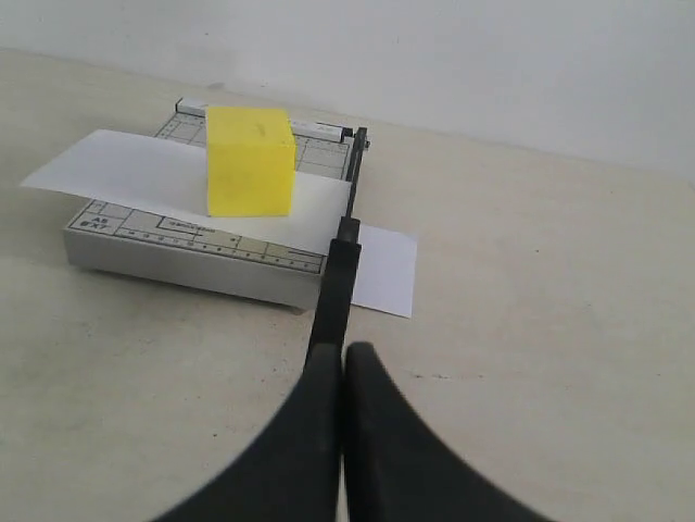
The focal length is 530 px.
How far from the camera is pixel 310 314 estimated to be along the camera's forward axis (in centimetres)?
36.4

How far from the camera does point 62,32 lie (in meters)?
0.63

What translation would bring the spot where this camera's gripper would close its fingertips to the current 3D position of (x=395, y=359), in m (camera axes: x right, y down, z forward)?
(0.033, 0.046, 0.224)

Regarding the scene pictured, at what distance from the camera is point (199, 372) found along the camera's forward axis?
0.31 meters

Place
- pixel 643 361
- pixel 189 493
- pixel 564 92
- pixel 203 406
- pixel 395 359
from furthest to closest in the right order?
1. pixel 564 92
2. pixel 643 361
3. pixel 395 359
4. pixel 203 406
5. pixel 189 493

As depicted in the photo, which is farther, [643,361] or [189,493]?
[643,361]

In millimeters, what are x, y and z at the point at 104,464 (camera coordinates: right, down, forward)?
(-117, 110, 263)

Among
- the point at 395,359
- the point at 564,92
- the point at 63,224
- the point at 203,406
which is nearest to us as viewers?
the point at 203,406

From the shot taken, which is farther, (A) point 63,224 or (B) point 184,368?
(A) point 63,224

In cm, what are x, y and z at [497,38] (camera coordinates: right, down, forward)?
(15.9, -20.9, 56.6)

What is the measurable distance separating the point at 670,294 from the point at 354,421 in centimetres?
43.8

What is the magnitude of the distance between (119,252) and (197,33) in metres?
0.35

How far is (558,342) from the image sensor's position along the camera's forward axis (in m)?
0.38

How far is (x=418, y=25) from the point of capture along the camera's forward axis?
569 millimetres

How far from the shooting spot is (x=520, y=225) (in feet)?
1.63

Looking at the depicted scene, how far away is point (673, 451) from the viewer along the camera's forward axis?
318 mm

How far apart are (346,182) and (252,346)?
0.17m

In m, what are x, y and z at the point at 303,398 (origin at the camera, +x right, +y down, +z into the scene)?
(-0.007, 0.027, 0.091)

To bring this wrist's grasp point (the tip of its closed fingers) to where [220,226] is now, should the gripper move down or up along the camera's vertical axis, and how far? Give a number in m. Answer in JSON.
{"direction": "up", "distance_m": 0.040}

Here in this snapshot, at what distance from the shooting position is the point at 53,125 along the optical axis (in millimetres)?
518

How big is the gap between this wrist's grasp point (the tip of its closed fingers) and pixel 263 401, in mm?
199

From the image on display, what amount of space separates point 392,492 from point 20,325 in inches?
12.84

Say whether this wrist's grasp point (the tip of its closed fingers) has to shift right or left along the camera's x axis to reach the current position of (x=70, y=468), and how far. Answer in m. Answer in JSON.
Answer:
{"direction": "left", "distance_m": 0.132}

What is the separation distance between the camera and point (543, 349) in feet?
1.22

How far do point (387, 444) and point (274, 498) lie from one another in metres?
0.02

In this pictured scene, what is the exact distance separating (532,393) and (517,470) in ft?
0.19

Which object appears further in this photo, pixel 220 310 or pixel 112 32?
pixel 112 32
